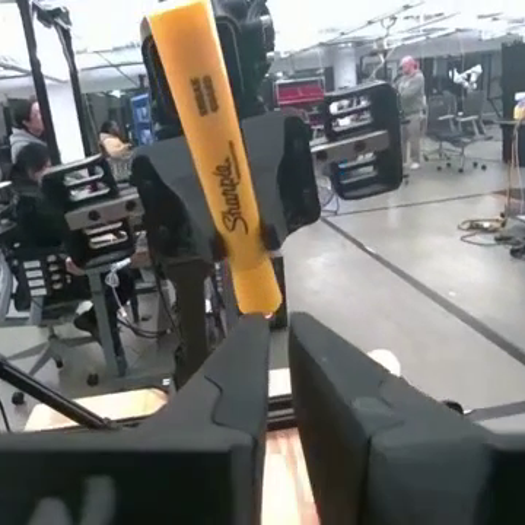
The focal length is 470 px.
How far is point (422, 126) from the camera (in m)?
5.547
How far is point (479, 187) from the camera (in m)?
5.648
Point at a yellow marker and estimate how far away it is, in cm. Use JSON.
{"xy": [184, 29], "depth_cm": 13.5}
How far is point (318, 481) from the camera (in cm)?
8.2
